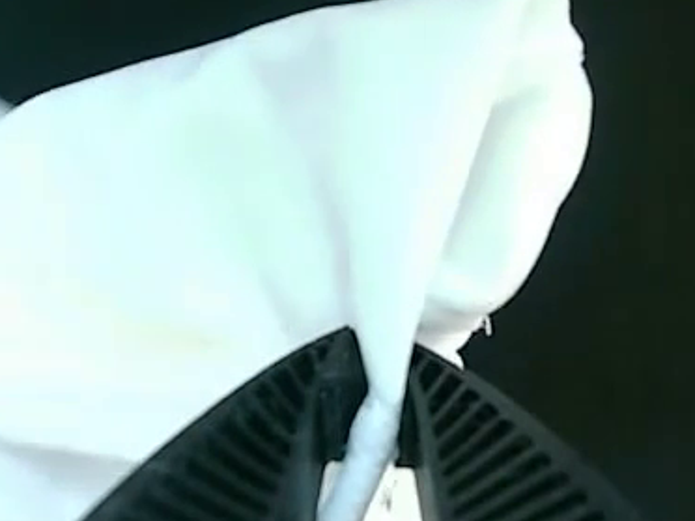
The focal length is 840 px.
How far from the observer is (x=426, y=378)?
12.5cm

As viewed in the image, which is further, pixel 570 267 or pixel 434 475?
pixel 570 267

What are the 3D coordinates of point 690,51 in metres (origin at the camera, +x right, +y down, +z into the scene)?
(0.095, -0.058, 0.226)

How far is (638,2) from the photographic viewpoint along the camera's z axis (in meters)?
0.227

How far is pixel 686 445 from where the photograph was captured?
23.2 centimetres

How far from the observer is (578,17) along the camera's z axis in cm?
22.8

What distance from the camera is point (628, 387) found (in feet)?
0.759

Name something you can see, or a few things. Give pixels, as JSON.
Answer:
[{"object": "white shirt", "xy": [241, 215]}]

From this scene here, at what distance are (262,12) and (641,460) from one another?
163 millimetres

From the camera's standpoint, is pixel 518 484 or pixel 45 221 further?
pixel 45 221

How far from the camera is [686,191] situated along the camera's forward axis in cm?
22.8

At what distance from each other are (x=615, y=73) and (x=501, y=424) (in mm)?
151

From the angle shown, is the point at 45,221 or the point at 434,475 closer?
the point at 434,475

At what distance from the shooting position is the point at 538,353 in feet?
0.761

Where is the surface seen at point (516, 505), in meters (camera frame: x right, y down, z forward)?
(0.019, 0.028, 0.094)

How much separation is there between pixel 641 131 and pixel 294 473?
0.165 m

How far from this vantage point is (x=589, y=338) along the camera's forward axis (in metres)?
0.231

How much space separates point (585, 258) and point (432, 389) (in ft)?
0.411
